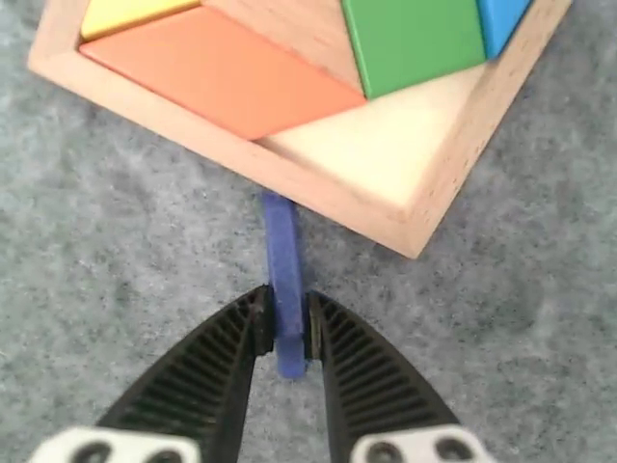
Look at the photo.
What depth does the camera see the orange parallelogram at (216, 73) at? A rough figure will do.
about 5 inches
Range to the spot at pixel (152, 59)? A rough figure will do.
about 5 inches
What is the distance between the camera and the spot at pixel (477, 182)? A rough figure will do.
about 5 inches
